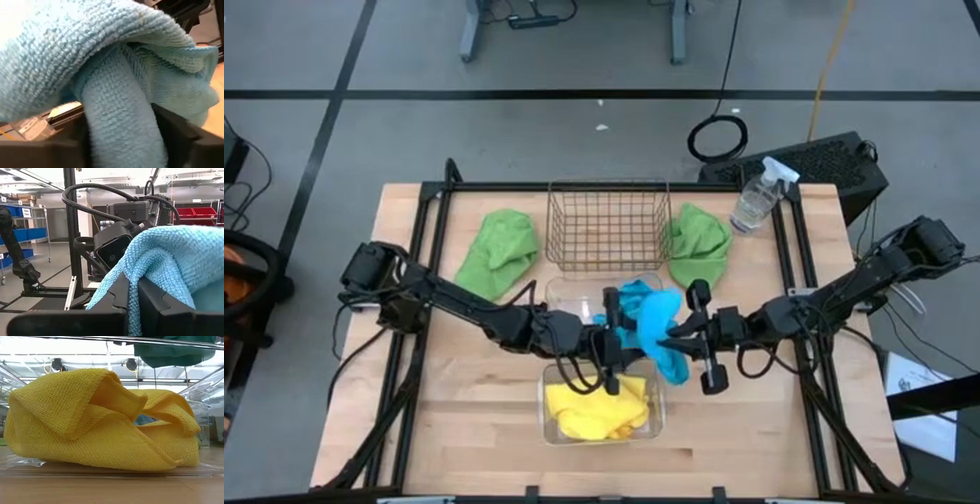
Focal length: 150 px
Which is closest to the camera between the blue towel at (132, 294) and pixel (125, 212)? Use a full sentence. In the comparison between the blue towel at (132, 294) and pixel (125, 212), the closer to the camera is the blue towel at (132, 294).
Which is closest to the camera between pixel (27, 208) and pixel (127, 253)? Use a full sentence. In the comparison between pixel (27, 208) and pixel (127, 253), the closer to the camera is pixel (127, 253).
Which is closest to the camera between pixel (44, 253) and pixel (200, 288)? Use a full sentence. In the comparison between pixel (44, 253) and pixel (200, 288), the closer to the camera is pixel (200, 288).
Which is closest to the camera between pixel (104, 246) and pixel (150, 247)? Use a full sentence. In the comparison between pixel (104, 246) and pixel (150, 247), the closer to the camera is pixel (150, 247).
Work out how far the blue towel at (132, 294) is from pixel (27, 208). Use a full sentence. A string stretched from the blue towel at (132, 294) to pixel (27, 208) would measure 4.246 meters.
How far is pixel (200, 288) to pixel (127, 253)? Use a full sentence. The distance separating pixel (200, 288) and pixel (127, 253) is roughly 0.052 meters.
